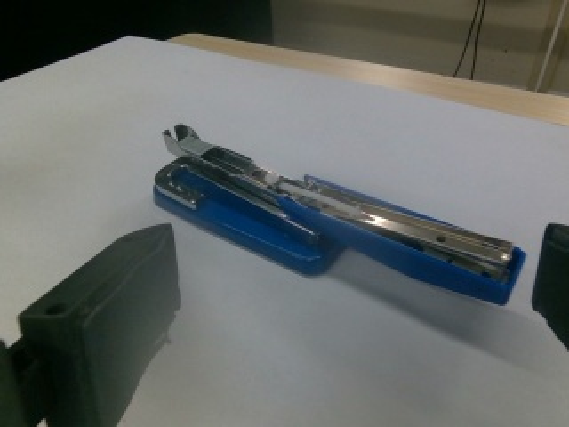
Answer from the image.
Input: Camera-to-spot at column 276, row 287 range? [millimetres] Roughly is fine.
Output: 195
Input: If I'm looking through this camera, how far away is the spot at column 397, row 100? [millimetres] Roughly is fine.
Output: 332
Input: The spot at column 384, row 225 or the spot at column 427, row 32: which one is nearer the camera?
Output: spot at column 384, row 225
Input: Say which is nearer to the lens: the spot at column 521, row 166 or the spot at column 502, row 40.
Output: spot at column 521, row 166
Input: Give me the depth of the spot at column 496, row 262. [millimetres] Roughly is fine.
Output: 141
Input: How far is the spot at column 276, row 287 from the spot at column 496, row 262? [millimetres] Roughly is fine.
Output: 103
